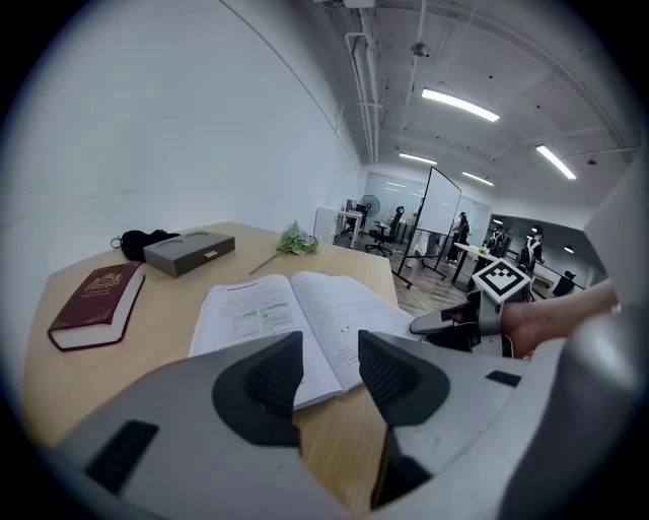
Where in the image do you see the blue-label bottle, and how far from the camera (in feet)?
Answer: I'd need a view that shows the blue-label bottle, and this one doesn't.
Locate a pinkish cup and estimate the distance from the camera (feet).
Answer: I can't see the pinkish cup here.
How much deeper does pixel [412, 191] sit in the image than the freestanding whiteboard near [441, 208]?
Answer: 8.8 feet.
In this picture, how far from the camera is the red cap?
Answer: I can't tell, because I don't see any red cap.
